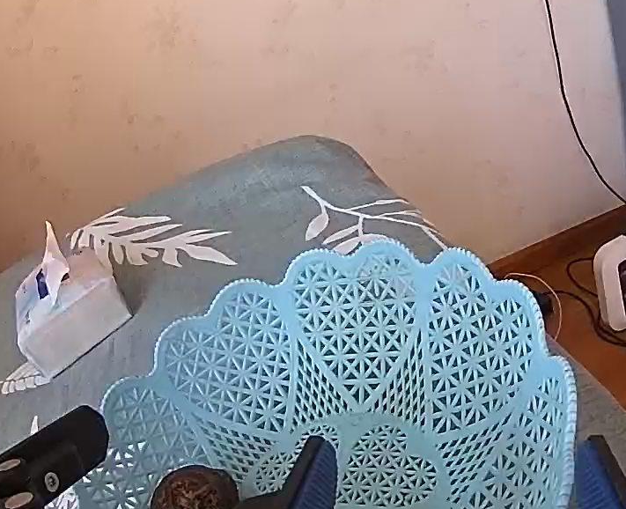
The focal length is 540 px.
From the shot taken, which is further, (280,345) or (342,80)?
(342,80)

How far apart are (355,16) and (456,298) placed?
3.541 feet

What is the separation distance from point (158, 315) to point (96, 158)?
0.88 metres

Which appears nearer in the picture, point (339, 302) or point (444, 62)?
point (339, 302)

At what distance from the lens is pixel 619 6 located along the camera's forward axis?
1.16 m

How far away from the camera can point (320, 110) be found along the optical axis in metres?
1.21

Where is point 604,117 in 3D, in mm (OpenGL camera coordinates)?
(797, 411, -1338)

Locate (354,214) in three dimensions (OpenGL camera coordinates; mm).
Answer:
(32, 32, -428)

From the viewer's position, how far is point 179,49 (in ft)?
3.61

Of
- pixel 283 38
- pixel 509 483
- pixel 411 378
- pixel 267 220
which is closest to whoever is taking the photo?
pixel 509 483

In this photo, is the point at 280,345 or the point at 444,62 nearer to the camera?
the point at 280,345

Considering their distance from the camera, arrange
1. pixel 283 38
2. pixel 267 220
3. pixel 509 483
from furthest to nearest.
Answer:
pixel 283 38 → pixel 267 220 → pixel 509 483

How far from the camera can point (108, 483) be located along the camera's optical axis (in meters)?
0.22

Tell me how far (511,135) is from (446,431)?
1257 mm

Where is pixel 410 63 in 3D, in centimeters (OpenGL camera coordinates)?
(20.9, 44.9, -120.3)

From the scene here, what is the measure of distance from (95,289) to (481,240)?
1192 millimetres

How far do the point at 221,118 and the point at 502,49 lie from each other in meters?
0.69

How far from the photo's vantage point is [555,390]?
0.479ft

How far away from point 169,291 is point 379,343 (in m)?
0.24

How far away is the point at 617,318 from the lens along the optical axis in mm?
1121

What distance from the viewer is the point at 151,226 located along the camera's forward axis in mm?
554

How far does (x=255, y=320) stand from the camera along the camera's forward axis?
0.27 metres

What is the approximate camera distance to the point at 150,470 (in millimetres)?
238
